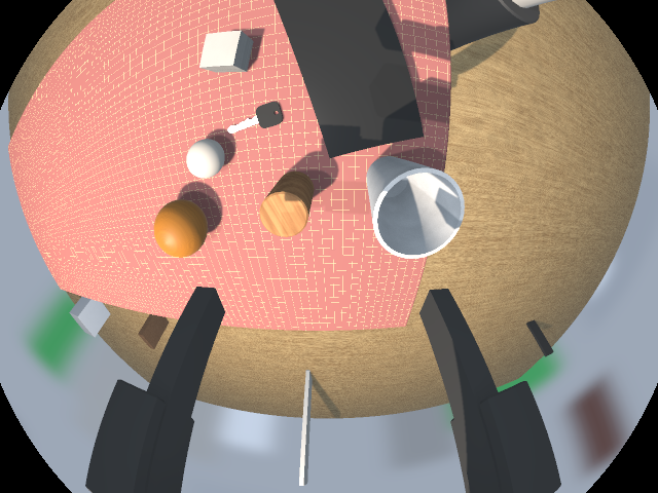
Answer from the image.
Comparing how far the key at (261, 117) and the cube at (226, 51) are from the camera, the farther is the key.
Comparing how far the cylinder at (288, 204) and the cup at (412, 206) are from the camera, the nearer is the cylinder.
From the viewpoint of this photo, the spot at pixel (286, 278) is 11.4 inches away.
